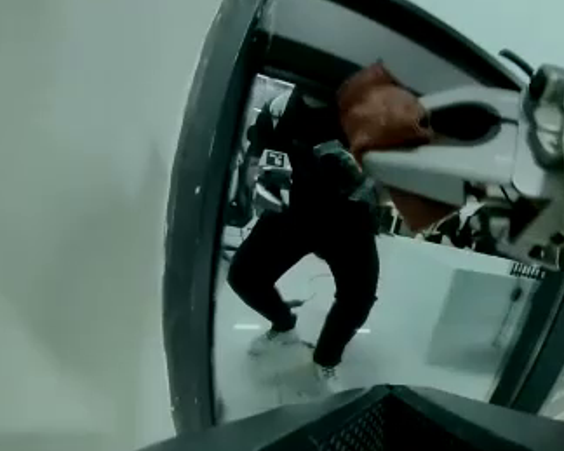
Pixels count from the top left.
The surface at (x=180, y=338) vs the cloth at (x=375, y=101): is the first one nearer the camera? no
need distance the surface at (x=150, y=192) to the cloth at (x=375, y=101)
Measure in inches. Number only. 7.8
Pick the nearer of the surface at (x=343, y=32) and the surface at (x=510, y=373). surface at (x=343, y=32)
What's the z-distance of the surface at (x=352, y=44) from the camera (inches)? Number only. 10.6
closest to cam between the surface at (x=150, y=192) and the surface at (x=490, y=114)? surface at (x=490, y=114)
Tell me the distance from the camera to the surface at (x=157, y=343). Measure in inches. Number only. 11.2
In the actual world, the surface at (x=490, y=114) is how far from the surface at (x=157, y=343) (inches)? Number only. 14.5
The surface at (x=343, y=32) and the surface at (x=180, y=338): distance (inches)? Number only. 15.1
